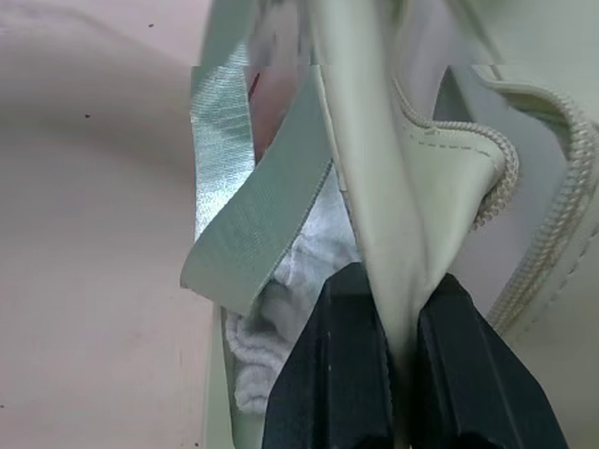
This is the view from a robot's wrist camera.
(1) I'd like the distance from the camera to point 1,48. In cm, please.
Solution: Around 29.8cm.
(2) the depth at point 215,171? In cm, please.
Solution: Around 18.8cm.
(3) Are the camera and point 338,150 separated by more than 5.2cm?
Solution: Yes.
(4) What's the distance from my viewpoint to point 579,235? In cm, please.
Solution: Around 8.3cm.
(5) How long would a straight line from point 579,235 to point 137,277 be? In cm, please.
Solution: Around 18.1cm.
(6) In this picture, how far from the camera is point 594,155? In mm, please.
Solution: Around 80mm.
